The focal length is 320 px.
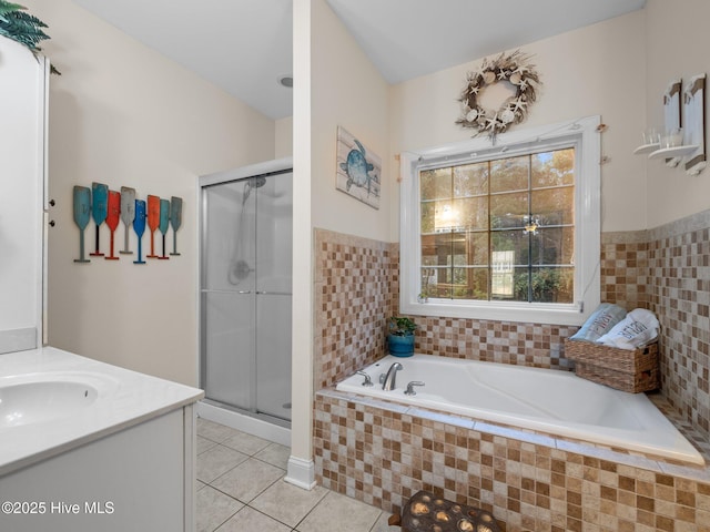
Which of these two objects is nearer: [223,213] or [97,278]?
[97,278]

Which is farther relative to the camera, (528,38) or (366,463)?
(528,38)

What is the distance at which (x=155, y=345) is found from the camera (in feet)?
7.06

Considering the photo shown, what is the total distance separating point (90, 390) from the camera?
35.2 inches

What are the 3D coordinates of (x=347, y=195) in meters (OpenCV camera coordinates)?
(-0.04, -0.43, 1.99)

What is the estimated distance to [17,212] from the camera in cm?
125

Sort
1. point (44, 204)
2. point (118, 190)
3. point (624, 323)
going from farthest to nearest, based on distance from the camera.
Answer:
point (118, 190), point (624, 323), point (44, 204)

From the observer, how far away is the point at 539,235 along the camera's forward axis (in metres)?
2.16

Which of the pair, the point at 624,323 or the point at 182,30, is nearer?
the point at 624,323

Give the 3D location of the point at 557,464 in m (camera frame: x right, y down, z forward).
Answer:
(0.72, 0.71, 1.16)

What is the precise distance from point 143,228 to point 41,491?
1806 millimetres

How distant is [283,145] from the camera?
3.13 meters

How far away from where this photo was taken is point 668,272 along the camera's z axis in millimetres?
1511

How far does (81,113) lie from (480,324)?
8.86 feet

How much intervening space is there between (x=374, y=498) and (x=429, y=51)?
2634 millimetres

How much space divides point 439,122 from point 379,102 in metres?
0.47

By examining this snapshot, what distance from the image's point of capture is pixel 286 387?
2145 mm

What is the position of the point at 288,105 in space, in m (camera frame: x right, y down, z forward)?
(-0.59, -1.43, 2.88)

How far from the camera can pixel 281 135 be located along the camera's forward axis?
3.14 m

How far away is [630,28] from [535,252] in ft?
4.48

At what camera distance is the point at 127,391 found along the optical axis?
827 mm

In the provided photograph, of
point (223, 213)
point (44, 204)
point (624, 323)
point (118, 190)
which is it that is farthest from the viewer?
point (223, 213)

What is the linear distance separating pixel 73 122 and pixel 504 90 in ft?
8.50
